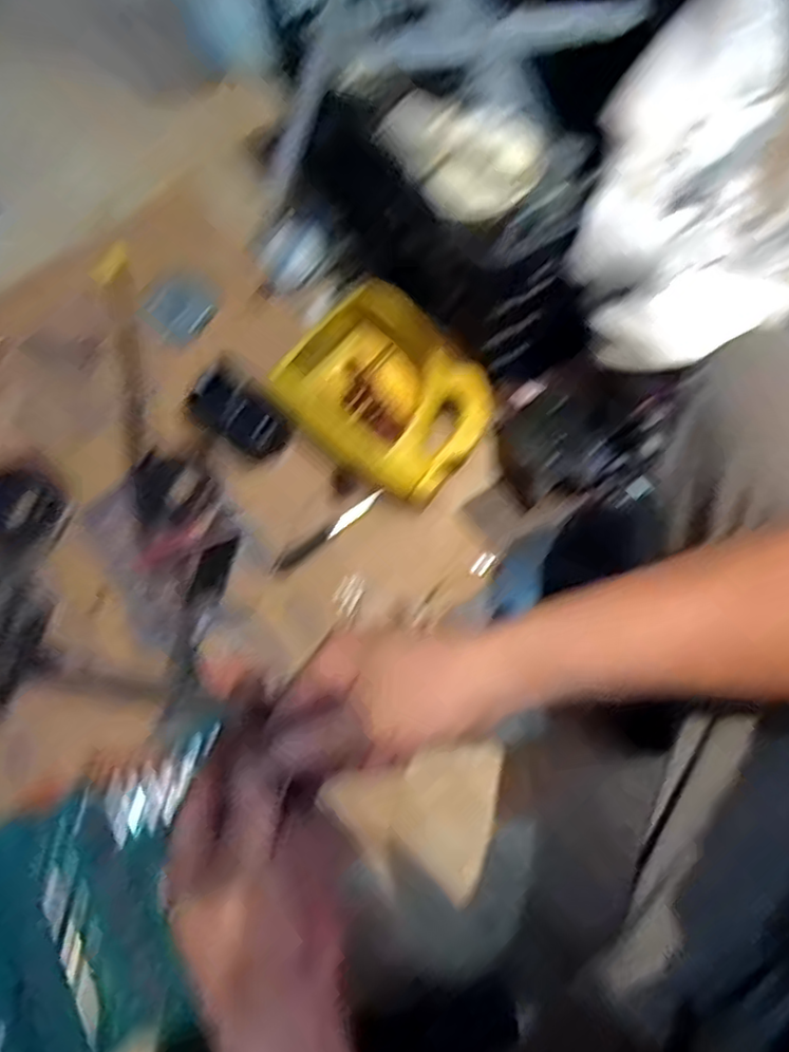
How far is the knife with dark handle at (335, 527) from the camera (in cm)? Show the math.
Edge pixels: (275, 570), (382, 496)
Real size ≈ 15.1 cm
Size in the image = √((382 - 275)² + (570 - 496)²) = 130 px
Focal length ≈ 700 px
Distance = focal length × real size / size in the image = 700 × 15.1 / 130 = 81.3 cm
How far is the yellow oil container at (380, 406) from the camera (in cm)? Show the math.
Edge pixels: (314, 326), (460, 466)
Real size ≈ 23.4 cm
Size in the image = √((460 - 314)² + (466 - 326)²) = 202 px
Distance = focal length × real size / size in the image = 700 × 23.4 / 202 = 81.1 cm
